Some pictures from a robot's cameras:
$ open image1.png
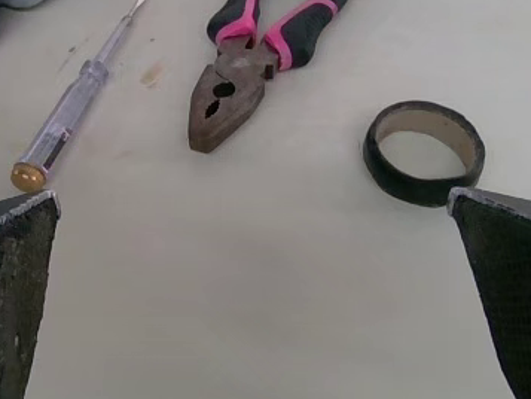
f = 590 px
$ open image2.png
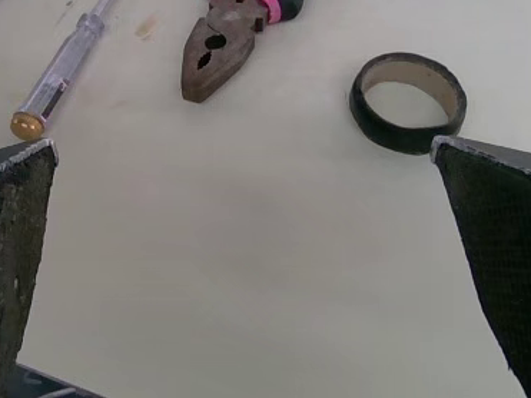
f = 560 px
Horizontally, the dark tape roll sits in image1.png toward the right.
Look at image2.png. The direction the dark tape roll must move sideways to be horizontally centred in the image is left.
